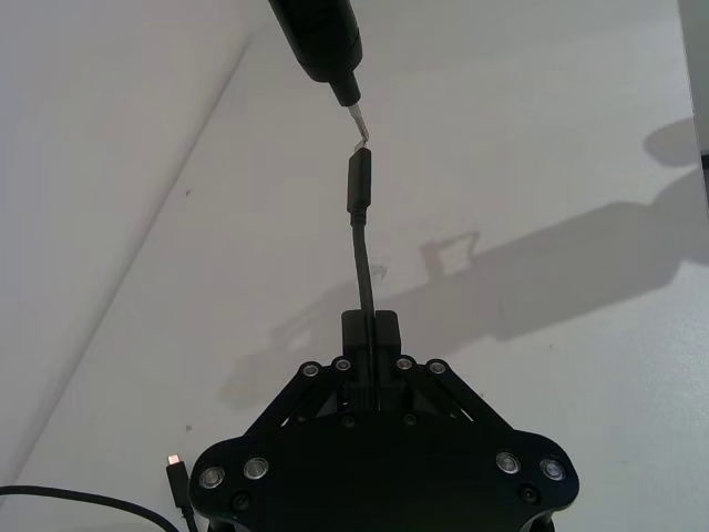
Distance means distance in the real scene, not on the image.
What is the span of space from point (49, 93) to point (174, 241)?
0.538 feet

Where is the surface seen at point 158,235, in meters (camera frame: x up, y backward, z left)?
(0.023, -0.421, 0.191)

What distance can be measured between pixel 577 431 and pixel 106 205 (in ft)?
1.45

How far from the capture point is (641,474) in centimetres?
20.7

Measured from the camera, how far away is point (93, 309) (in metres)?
0.40

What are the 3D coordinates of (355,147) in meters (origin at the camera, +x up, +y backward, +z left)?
(0.104, -0.408, 0.001)

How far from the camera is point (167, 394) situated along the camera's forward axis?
307 mm

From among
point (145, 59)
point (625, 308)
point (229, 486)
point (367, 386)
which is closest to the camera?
point (229, 486)

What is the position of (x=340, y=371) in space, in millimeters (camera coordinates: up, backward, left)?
(-38, -149, 5)

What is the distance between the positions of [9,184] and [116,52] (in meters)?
0.18

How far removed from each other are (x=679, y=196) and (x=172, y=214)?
0.43 m

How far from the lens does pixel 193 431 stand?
0.28 m

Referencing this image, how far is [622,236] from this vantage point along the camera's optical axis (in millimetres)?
287

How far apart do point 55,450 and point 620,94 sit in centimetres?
52.5

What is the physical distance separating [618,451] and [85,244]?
0.45 m

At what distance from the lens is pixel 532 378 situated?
247mm

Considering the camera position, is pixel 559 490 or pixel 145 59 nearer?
pixel 559 490

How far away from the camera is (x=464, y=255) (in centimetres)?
30.9

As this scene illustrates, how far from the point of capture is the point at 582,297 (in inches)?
10.56

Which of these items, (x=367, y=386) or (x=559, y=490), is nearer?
(x=559, y=490)

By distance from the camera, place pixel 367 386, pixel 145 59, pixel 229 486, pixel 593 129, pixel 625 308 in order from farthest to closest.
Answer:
pixel 145 59, pixel 593 129, pixel 625 308, pixel 367 386, pixel 229 486

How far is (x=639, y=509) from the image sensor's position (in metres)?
0.20

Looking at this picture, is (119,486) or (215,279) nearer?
(119,486)
